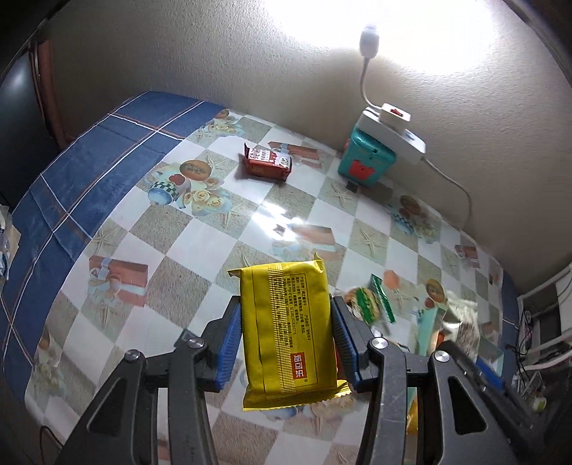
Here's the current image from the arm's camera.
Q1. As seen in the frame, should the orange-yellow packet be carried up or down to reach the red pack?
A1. up

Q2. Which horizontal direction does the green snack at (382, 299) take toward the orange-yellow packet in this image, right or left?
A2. left

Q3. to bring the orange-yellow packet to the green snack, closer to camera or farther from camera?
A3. farther

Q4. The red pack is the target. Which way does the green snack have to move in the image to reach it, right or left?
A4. left

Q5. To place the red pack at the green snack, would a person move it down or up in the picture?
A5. down

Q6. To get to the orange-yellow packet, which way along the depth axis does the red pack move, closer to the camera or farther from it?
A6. closer

